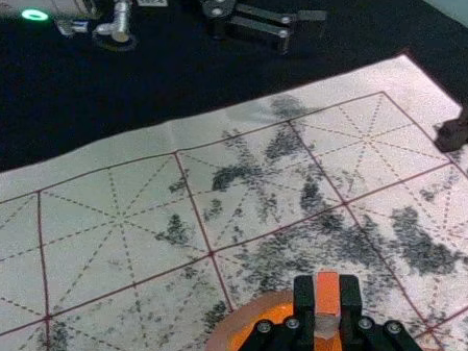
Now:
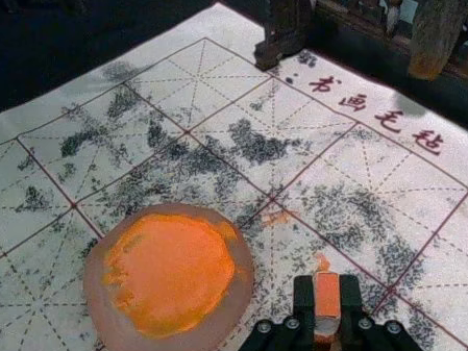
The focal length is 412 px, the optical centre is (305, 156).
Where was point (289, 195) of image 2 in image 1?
[451, 331]
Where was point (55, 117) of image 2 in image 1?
[215, 140]
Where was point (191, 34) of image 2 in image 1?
[368, 84]
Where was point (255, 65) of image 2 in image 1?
[435, 142]
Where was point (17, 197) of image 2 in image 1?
[160, 222]
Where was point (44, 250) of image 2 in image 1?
[170, 295]
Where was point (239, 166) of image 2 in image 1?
[396, 268]
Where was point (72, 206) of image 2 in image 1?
[209, 254]
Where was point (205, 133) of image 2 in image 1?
[364, 212]
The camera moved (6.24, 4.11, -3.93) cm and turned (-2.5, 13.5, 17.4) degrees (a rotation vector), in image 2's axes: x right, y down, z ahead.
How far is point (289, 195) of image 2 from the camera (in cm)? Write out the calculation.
Same point in image 1: (451, 331)
Lens distortion: small
With the camera's turn undone = (451, 331) rotated by (2.5, -13.5, -17.4) degrees = (387, 267)
Disparity in x = 387 - 289 = 98 px
Pixels from centre = 387 - 305 = 82 px
Depth = (focal length · move right - pixels from centre · move ahead) / disparity = (412 · 6.24 - 82 · (-3.93)) / 98 = (2570.88 - (-322.26)) / 98 = 2893.14 / 98 = 29.5 cm
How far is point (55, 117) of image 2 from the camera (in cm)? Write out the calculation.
Same point in image 1: (215, 140)
Lens distortion: small
With the camera's turn undone = (215, 140) rotated by (2.5, -13.5, -17.4) degrees = (103, 166)
Disparity in y = 166 - 117 = 49 px
Pixels from centre = 166 - 156 = 10 px
Depth = (focal length · move down - pixels from centre · move ahead) / disparity = (412 · 4.11 - 10 · (-3.93)) / 49 = (1693.32 - (-39.3)) / 49 = 1732.62 / 49 = 35.4 cm
